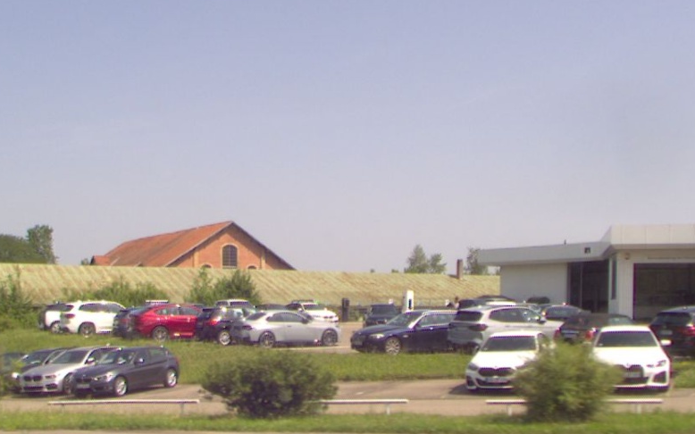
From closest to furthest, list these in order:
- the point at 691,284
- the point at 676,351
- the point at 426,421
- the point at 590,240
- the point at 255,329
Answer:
the point at 426,421
the point at 676,351
the point at 255,329
the point at 691,284
the point at 590,240

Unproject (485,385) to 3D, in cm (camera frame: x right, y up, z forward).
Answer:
(337, -402, 2189)

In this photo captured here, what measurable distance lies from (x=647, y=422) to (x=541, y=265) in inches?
2178

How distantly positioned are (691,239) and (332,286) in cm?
3487

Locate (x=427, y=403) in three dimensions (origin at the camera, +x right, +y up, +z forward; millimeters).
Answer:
(1810, -4102, 20033)

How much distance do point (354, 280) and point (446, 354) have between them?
52.2 m

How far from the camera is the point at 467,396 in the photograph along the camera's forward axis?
21602 mm

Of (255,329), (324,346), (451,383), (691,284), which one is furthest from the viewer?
(691,284)

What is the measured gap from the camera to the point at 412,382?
82.9ft

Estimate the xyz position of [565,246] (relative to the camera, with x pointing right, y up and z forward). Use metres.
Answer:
(15.32, -2.18, 64.71)

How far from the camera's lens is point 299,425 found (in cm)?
1484

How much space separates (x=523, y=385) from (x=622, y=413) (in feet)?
6.75

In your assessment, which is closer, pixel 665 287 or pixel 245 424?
pixel 245 424

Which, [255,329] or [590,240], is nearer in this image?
[255,329]

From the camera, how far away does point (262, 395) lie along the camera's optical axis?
1602 centimetres

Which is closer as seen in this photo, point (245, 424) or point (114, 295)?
point (245, 424)

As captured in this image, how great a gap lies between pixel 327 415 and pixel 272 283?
5862 cm

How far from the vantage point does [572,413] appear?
14.9 m

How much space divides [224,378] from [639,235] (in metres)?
37.5

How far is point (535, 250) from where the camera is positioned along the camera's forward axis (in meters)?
67.1

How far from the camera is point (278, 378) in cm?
1551

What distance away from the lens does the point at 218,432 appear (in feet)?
46.3

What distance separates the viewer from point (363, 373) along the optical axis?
90.0 ft
